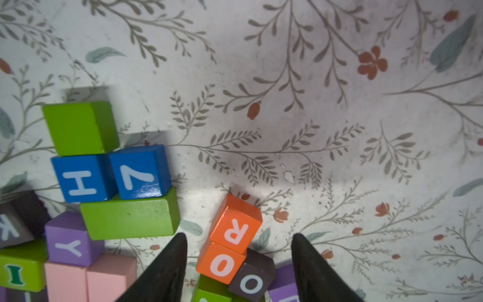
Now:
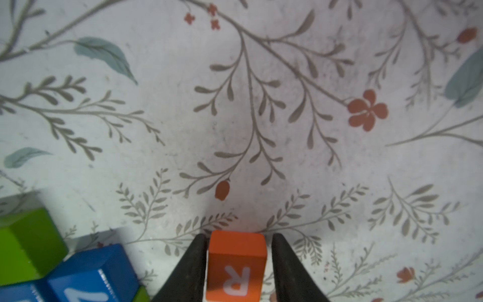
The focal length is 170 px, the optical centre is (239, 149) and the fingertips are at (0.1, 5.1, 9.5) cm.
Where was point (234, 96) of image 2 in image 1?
[277, 33]
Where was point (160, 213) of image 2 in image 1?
[201, 123]
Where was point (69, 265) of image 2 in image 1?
[124, 150]
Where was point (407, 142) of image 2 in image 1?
[398, 94]
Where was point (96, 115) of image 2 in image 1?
[168, 29]
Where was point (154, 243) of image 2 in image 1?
[191, 149]
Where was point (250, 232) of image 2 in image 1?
[269, 151]
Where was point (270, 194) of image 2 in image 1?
[290, 120]
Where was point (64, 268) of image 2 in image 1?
[120, 152]
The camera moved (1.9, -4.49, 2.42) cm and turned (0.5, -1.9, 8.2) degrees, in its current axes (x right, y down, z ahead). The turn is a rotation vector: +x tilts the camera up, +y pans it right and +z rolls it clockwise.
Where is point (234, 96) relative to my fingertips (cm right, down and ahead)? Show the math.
Same point in image 1: (277, 33)
Lens distortion: small, but non-square pixels can throw off triangulation
Depth by eye ≈ 7.8 cm
Right of the camera = (x - centre x) × depth / focal length = (234 - 239) × 7.8 / 170 = -0.2 cm
Down from the camera = (y - centre y) × depth / focal length = (96 - 149) × 7.8 / 170 = -2.4 cm
From the fingertips = (right, down, depth) - fingertips = (-0.2, -2.4, 7.8) - (0.1, 5.1, 9.5) = (-0.3, -7.5, -1.7) cm
Would closing now pinch that exact spot? no
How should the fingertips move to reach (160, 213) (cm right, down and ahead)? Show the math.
Same point in image 1: (201, 123)
Lens distortion: small
Without the rotation = (201, 123) rotated by (-0.5, 1.9, -8.2) degrees = (204, 130)
Shift in y = 130 - 213 = -83 px
Pixels from centre = 130 - 149 = -19 px
Depth = (focal length × move down - pixels from centre × move ahead) / shift = (170 × (-4.49) - (-19) × 2.42) / (-83) = (-763.3 - (-45.98)) / (-83) = -717.32 / (-83) = 8.6 cm
Right of the camera ≈ -4.0 cm
Down from the camera ≈ 3.1 cm
From the fingertips = (right, down, depth) - fingertips = (-4.0, 3.1, 8.6) - (0.1, 5.1, 9.5) = (-4.1, -2.0, -0.9) cm
Would closing now pinch that exact spot? no
